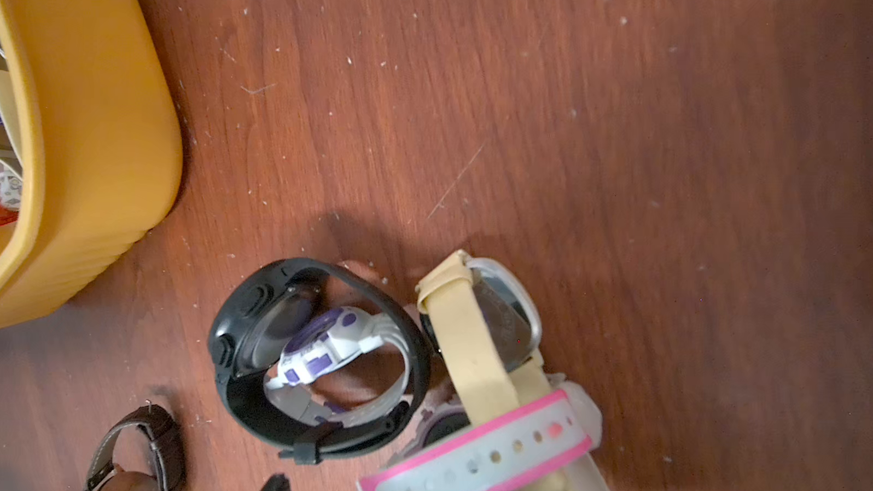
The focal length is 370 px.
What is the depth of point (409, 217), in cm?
12.6
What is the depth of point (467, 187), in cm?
11.6
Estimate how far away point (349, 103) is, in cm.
13.0
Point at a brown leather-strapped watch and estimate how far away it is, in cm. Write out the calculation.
Pixel: (151, 417)
Endpoints: (91, 460), (180, 486)
Span in pixels = sqrt((180 - 91)**2 + (486 - 460)**2) = 93 px
Physical span ~ 5.4 cm
Depth = focal length * physical span / span in pixels = 370 * 5.4 / 93 = 21.5 cm
